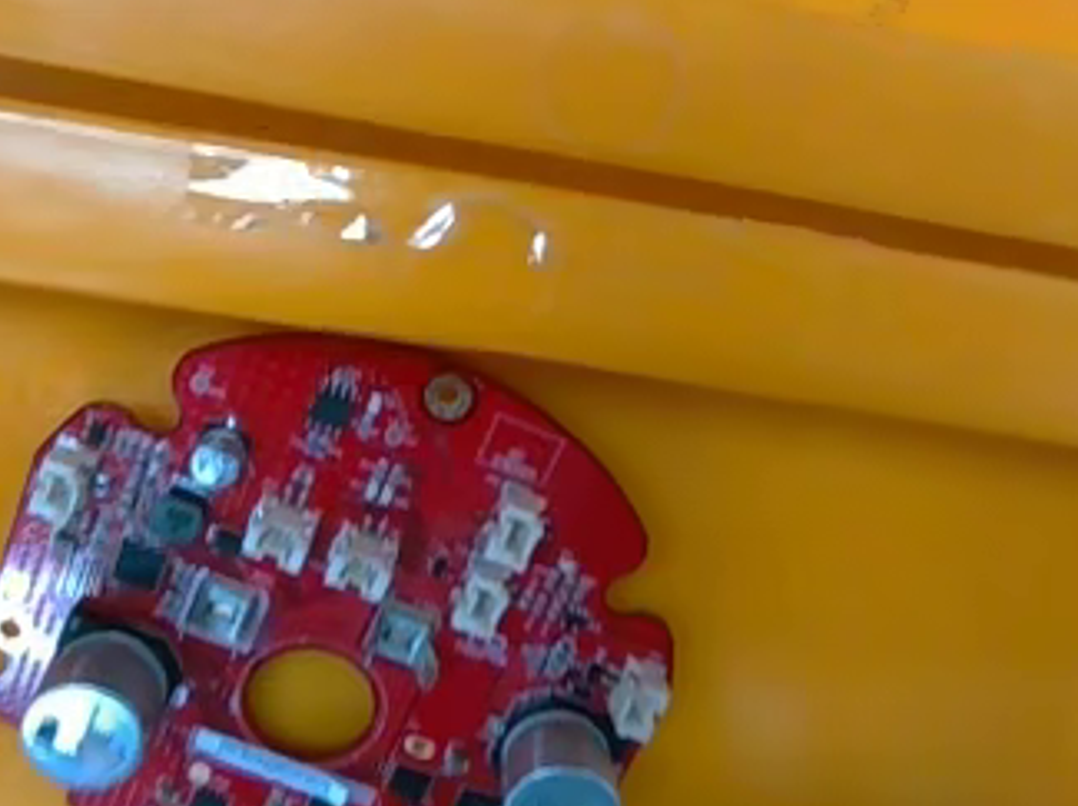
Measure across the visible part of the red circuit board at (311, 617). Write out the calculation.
Physical size ~ 8.6 cm
Edges: (17, 520), (609, 717)
Apparent size = sqrt((609 - 17)**2 + (717 - 520)**2) = 624 px
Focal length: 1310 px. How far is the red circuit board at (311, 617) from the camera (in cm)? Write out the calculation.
Distance from the camera = focal length * physical size / apparent size = 1310 * 8.6 / 624 = 18.1 cm
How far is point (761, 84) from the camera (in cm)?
11.8
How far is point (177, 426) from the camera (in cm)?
17.2
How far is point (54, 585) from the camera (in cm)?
17.7
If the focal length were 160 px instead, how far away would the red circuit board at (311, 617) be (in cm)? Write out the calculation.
Distance from the camera = focal length * physical size / apparent size = 160 * 8.6 / 624 = 2.2 cm
